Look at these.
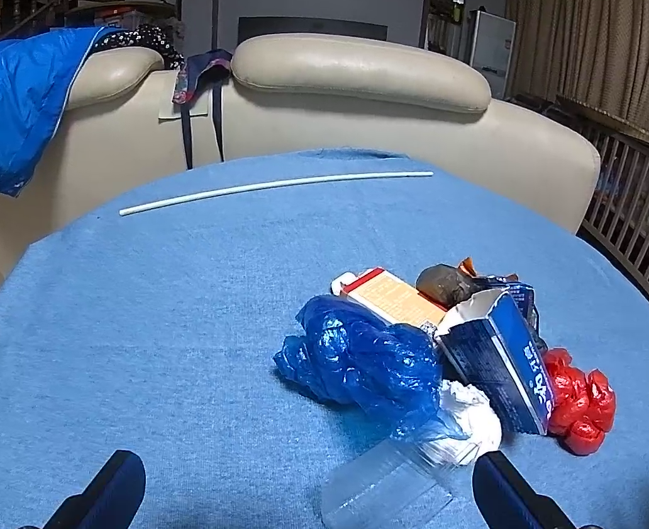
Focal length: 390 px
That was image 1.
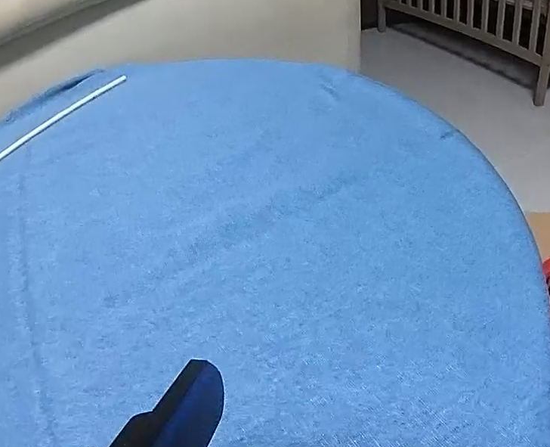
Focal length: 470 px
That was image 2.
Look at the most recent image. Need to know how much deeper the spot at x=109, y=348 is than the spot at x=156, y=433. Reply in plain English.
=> Something like 8.6 in.
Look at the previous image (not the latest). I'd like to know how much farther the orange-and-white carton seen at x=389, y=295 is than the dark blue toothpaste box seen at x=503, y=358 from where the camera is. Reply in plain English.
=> That's about 3.3 in.
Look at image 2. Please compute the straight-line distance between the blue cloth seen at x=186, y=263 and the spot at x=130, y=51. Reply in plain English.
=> approx 21.5 in
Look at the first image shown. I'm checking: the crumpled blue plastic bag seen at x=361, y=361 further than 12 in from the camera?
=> No.
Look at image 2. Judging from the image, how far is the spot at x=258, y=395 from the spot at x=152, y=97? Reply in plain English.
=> Roughly 19.4 in.
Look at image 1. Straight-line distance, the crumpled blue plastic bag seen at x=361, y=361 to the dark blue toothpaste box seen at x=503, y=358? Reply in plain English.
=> About 3.2 in, straight-line.
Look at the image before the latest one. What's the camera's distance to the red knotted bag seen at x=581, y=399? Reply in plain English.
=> Maybe 8.6 in.
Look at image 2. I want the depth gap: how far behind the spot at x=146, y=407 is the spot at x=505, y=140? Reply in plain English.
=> That's about 48.5 in.
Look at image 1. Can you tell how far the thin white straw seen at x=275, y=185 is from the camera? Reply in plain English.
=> 23.1 in, roughly.
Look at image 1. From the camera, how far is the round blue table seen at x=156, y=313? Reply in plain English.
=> Approximately 12.2 in.
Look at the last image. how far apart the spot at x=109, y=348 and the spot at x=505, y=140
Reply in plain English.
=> My estimate is 61.5 in.
